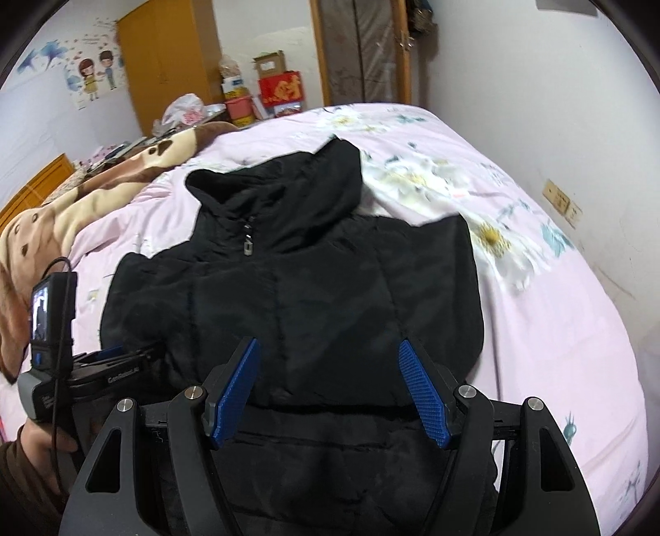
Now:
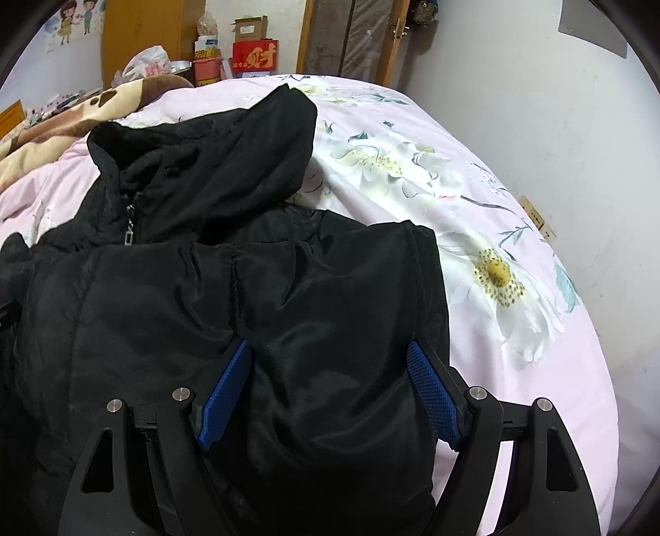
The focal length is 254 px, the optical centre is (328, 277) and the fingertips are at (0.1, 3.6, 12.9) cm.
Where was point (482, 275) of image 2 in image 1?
[483, 241]
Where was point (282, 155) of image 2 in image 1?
[345, 186]
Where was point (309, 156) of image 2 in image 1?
[361, 184]
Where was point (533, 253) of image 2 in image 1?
[523, 220]
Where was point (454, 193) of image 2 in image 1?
[463, 191]
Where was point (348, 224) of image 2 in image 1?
[397, 224]
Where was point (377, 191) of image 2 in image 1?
[410, 200]
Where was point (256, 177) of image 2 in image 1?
[332, 201]
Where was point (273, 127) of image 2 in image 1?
[335, 168]
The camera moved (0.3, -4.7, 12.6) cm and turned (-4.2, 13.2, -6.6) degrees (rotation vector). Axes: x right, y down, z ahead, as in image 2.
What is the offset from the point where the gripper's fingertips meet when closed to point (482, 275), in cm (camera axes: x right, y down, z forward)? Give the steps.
Match in image 1: (483, 241)
Lens distortion: too large to triangulate
Depth by eye ≈ 18.5 cm
Right of the camera ≈ 12.8 cm
Down from the camera ≈ -0.2 cm
From the fingertips = (right, down, depth) − fingertips = (12.8, -0.2, 18.5) − (0.1, 3.6, 12.9) = (12.7, -3.8, 5.6) cm
Would the fingertips close on that exact spot? no
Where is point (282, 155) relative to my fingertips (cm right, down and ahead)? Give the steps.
Match in image 1: (345, 186)
Lens distortion: too large to triangulate
Depth by eye ≈ 19.5 cm
Right of the camera ≈ -3.9 cm
Down from the camera ≈ -10.3 cm
From the fingertips = (right, down, depth) − fingertips = (-3.9, -10.3, 19.5) − (0.1, 3.6, 12.9) = (-4.0, -13.9, 6.6) cm
Would the fingertips close on that exact spot? no
